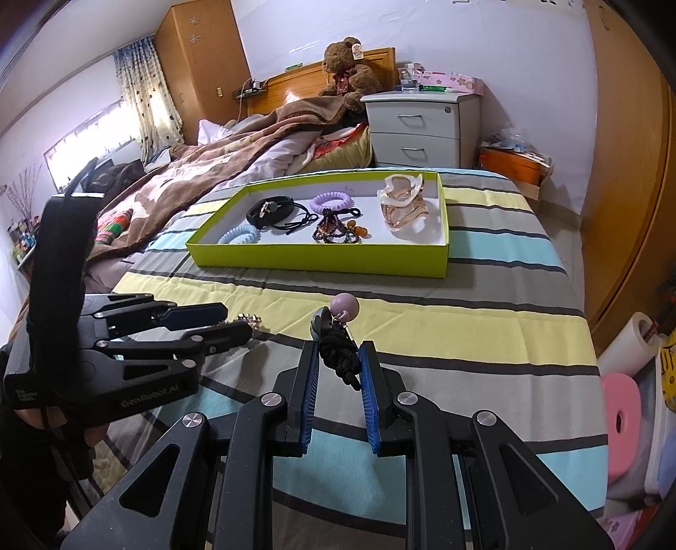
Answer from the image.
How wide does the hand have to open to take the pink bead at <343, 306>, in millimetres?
14 millimetres

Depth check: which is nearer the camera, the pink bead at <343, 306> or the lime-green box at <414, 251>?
the pink bead

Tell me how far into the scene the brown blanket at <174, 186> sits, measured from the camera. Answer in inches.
29.9 inches

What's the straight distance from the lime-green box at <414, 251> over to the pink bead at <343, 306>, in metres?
0.088 metres

